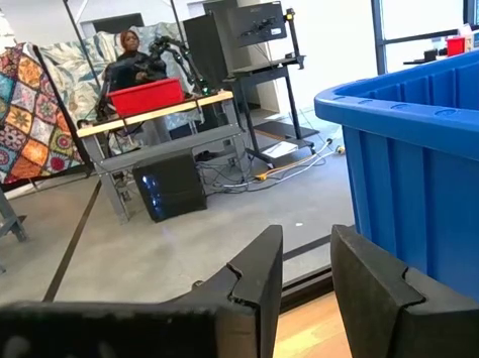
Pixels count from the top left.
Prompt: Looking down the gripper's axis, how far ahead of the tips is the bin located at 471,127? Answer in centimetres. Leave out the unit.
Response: 2.6

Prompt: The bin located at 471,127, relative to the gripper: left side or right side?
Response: right

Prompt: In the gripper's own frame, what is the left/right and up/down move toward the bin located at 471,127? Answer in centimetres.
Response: 6.2 right, 3.4 up

